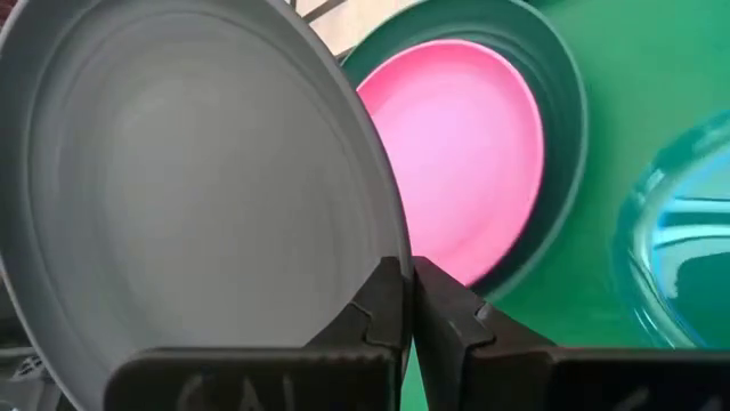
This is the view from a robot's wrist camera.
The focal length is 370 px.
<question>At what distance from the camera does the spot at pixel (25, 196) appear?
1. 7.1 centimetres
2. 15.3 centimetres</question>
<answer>2. 15.3 centimetres</answer>
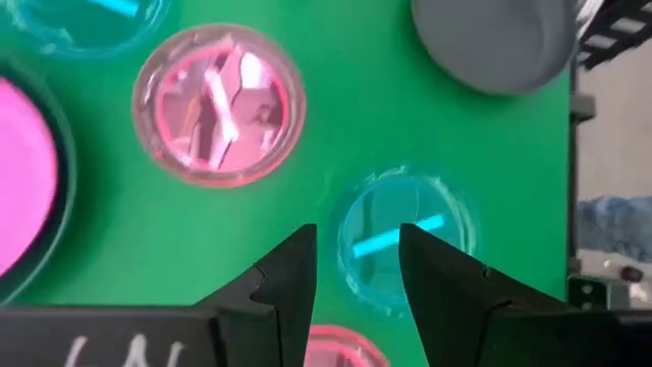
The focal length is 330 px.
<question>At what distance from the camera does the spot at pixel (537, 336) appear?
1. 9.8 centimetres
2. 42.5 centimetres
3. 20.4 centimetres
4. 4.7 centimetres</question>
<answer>4. 4.7 centimetres</answer>
